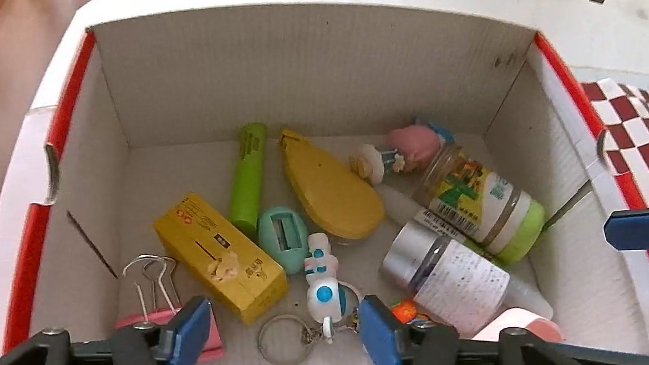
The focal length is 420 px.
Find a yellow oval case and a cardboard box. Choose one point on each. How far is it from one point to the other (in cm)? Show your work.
Yellow oval case: at (340, 202), depth ~ 23.9 cm
Cardboard box: at (248, 280), depth ~ 20.3 cm
Offset in the image plane ~ 6.3 cm
Depth offset = 23.9 - 20.3 = 3.6 cm
Straight-line distance = sqrt(offset in the image plane**2 + depth offset**2) = sqrt(6.3**2 + 3.6**2) = 7.3 cm
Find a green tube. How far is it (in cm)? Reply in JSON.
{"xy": [248, 177], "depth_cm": 24.7}
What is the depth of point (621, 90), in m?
0.349
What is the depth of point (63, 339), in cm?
8.7
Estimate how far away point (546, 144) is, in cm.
22.4
